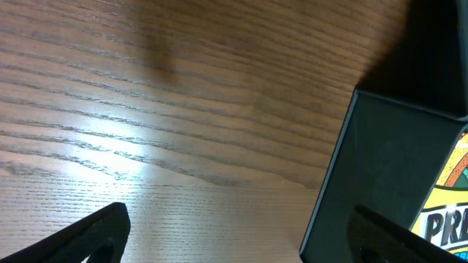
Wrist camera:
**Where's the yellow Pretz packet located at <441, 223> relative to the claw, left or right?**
Right.

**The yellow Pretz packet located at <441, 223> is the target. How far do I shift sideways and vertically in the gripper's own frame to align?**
Right by 0.132 meters, down by 0.047 meters.

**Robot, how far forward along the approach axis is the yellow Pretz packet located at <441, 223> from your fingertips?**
0.039 meters.

